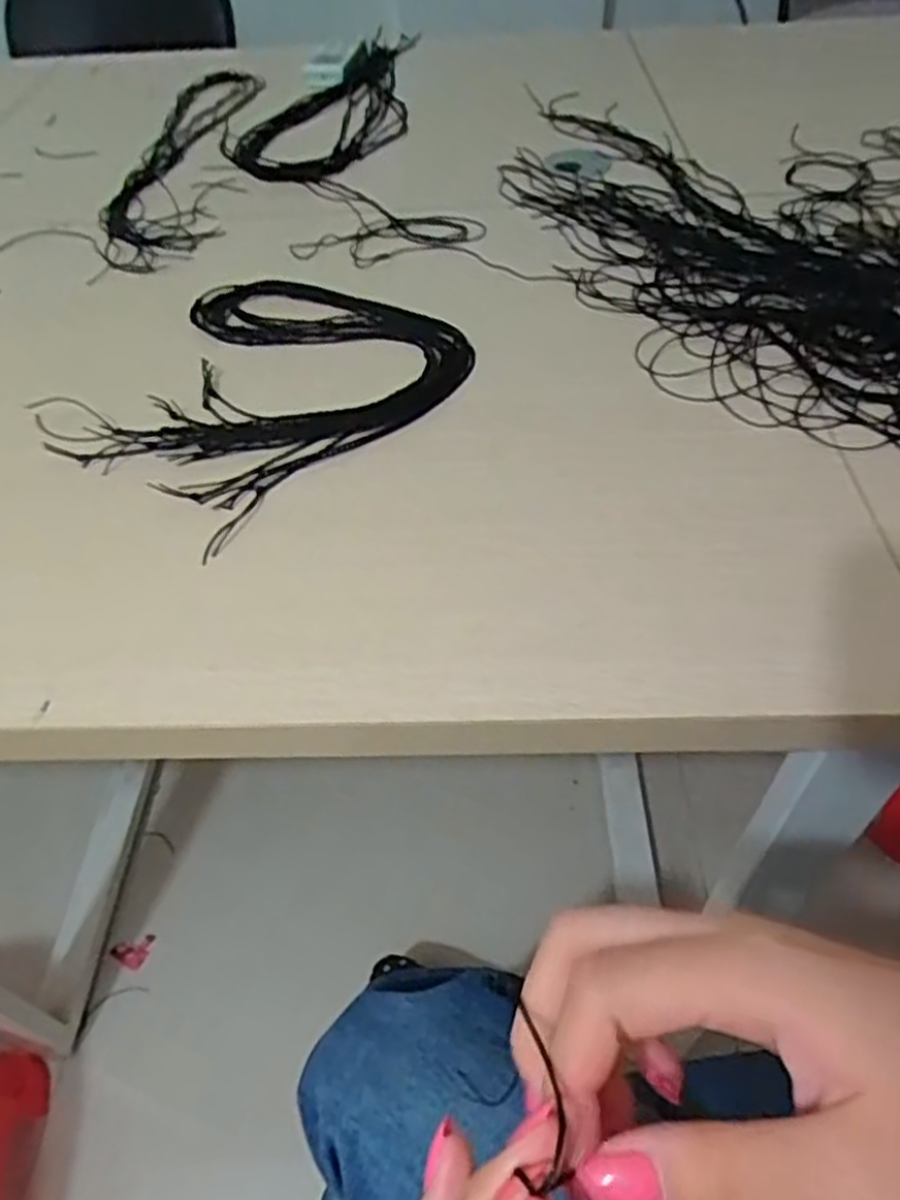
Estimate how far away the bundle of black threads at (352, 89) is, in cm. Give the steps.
Opposite edges: (245, 172), (417, 39)
Physical size ~ 22.5 cm
Size in pixels = sqrt((417 - 245)**2 + (172 - 39)**2) = 217 px
Focal length ~ 790 px
Distance = focal length * physical size / size in pixels = 790 * 22.5 / 217 = 81.9 cm
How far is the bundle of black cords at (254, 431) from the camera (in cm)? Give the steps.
Opposite edges: (37, 420), (475, 357)
Physical size ~ 27.3 cm
Size in pixels = sqrt((475 - 37)**2 + (420 - 357)**2) = 443 px
Distance = focal length * physical size / size in pixels = 790 * 27.3 / 443 = 48.7 cm
